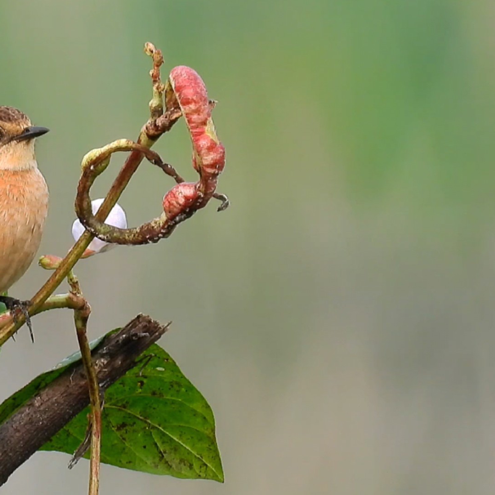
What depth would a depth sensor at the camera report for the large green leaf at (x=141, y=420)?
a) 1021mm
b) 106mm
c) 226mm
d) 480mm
d)
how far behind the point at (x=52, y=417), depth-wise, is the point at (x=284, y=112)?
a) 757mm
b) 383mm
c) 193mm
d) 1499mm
b)
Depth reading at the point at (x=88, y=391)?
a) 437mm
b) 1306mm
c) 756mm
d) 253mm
a)
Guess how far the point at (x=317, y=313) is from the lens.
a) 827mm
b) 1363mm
a)
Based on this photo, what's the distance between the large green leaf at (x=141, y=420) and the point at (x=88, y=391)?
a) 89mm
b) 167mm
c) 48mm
c)
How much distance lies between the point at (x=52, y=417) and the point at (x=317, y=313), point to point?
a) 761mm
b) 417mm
b)
